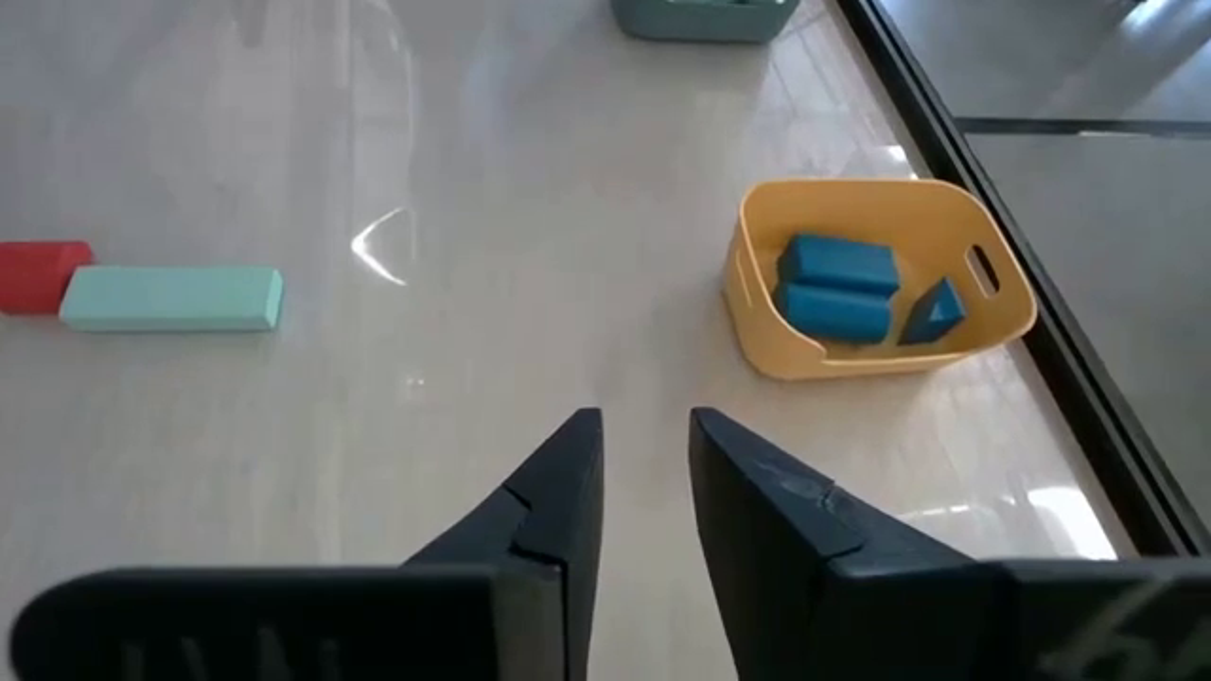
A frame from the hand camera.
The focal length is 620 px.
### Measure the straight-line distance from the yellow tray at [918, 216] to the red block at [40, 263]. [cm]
The yellow tray at [918, 216] and the red block at [40, 263] sit about 45.9 cm from each other.

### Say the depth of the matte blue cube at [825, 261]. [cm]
The depth of the matte blue cube at [825, 261] is 34.3 cm.

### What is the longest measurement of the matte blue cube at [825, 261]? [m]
Tip to tip, the matte blue cube at [825, 261] measures about 0.065 m.

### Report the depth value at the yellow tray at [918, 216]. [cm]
From the viewpoint of this photo, the yellow tray at [918, 216] is 36.2 cm away.

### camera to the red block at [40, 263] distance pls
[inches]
The red block at [40, 263] is at a depth of 11.3 in.

